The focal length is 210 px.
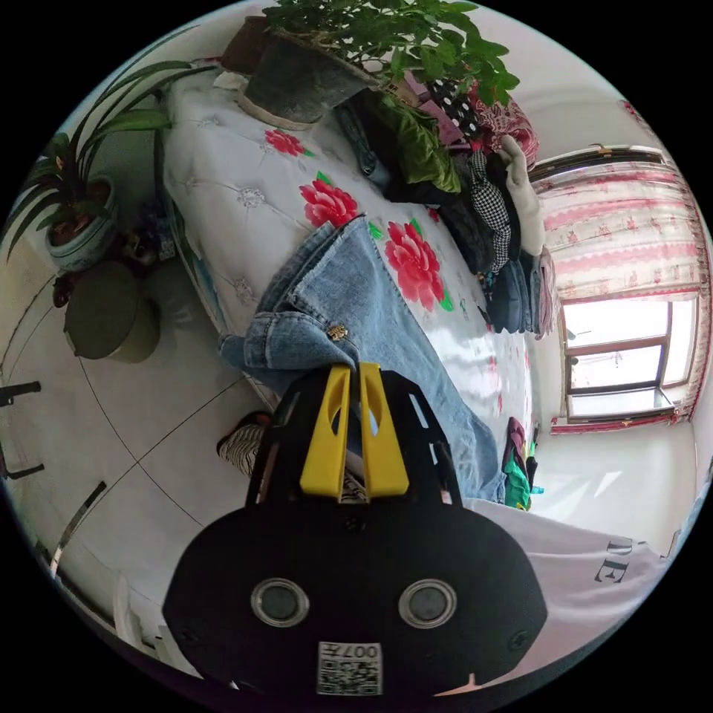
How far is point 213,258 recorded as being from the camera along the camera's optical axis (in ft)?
0.701

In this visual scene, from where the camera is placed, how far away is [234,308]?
243mm

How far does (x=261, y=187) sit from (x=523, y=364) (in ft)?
6.093

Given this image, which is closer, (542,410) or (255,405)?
(255,405)

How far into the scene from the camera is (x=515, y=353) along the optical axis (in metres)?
1.135

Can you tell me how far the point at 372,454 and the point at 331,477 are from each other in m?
0.017

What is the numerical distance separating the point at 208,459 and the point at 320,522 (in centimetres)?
105.4

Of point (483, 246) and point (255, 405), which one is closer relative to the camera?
point (483, 246)

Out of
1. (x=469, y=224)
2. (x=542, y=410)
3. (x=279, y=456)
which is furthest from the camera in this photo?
(x=542, y=410)

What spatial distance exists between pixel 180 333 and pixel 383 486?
3.418 feet

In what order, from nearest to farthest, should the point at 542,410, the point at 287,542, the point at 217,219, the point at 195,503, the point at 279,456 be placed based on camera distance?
the point at 287,542 < the point at 279,456 < the point at 217,219 < the point at 195,503 < the point at 542,410

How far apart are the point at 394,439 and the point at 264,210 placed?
10.75 inches

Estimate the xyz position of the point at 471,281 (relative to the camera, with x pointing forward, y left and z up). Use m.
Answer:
(0.645, -0.403, 0.289)

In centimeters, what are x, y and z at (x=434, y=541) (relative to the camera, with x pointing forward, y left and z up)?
(4.1, -2.0, -4.7)

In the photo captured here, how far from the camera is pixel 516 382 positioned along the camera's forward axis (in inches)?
42.37

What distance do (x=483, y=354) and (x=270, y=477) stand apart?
740 millimetres

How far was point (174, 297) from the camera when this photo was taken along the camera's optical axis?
0.689m

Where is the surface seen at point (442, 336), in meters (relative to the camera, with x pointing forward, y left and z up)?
(0.438, -0.186, 0.059)

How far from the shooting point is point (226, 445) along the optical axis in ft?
2.363

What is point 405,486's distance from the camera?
60mm

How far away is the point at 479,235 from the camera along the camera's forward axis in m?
0.536

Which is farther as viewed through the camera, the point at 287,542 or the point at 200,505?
the point at 200,505

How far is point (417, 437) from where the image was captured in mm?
77
